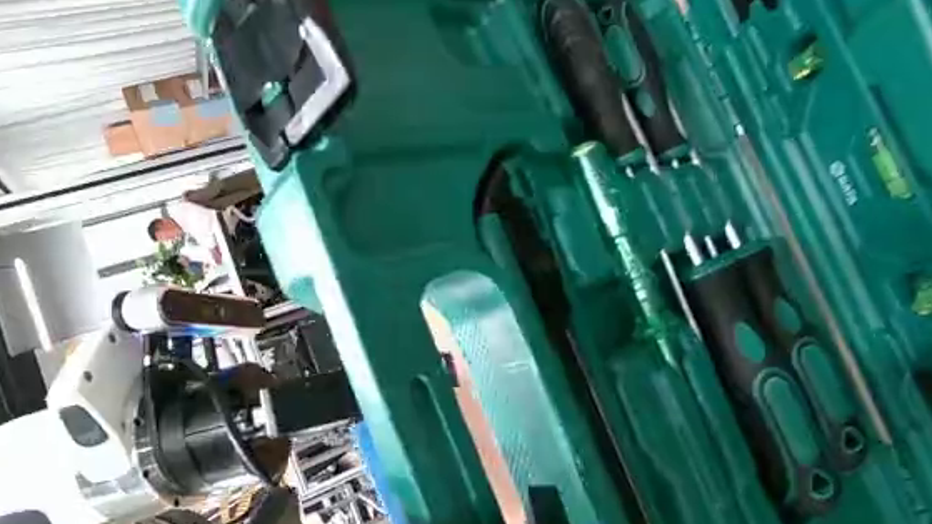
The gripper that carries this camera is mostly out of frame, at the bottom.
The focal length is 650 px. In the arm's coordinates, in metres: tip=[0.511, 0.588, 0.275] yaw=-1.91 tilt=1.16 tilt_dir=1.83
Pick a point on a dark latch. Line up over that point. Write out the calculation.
Dark latch: pixel (285, 45)
Spot straight below the gripper: (573, 435)
Gap right in the image ≈ -0.062 m
Gap up in the image ≈ 0.093 m
Image right, in the arm's axes = (cos(yaw), sin(yaw)) = (cos(-1.91), sin(-1.91)) = (-0.333, -0.943)
Image up, in the arm's axes = (-sin(yaw), cos(yaw)) = (0.943, -0.333)
Move = gap right × image right + gap up × image up = -0.062 × (-0.333, -0.943) + 0.093 × (0.943, -0.333) = (0.108, 0.027) m
Target = tip + move = (0.511, 0.588) + (0.108, 0.027) = (0.619, 0.615) m
Length of the move = √(0.108² + 0.027²) = 0.111 m
Lined up before moving (within 0.02 m)? 0.111 ≥ 0.02, so no
